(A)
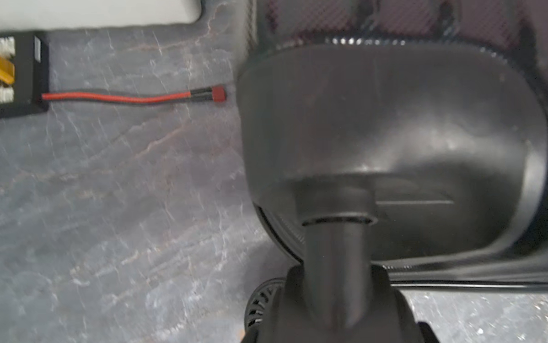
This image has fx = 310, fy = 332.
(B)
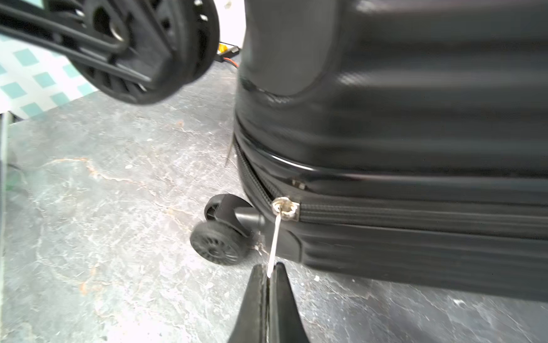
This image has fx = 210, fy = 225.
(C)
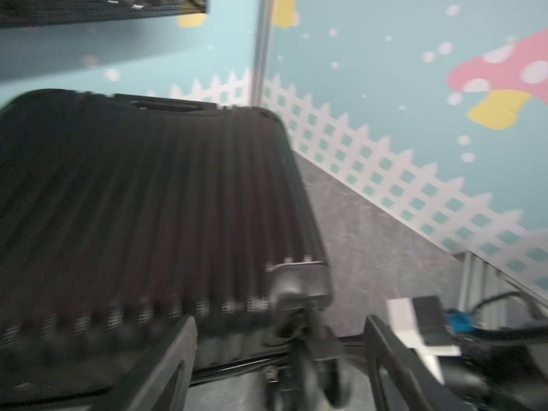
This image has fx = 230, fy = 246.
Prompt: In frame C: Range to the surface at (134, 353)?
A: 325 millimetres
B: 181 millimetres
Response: B

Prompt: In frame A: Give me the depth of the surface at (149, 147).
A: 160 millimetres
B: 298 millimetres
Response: B

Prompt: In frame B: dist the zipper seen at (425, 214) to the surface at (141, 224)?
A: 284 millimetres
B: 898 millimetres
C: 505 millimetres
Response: A

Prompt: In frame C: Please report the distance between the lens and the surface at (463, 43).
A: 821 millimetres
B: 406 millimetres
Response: B

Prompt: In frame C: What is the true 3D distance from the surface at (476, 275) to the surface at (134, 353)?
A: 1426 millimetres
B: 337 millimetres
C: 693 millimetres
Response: C

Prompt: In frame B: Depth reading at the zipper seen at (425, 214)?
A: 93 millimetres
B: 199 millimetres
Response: A

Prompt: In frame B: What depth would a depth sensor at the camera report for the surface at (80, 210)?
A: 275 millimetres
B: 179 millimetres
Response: A

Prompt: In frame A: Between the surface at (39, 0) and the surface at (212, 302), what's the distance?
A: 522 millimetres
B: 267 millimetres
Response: B

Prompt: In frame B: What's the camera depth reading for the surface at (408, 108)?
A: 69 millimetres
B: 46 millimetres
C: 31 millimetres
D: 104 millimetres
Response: A

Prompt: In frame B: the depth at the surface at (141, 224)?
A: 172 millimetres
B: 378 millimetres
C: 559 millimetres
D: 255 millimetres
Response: D

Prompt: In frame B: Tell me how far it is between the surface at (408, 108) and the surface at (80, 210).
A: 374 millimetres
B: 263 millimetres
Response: A

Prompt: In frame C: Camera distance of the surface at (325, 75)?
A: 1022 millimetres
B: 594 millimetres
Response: B

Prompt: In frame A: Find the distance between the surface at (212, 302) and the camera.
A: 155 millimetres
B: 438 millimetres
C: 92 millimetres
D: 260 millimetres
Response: D

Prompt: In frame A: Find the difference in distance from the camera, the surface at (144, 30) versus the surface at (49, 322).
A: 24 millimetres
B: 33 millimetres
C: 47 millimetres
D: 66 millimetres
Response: D

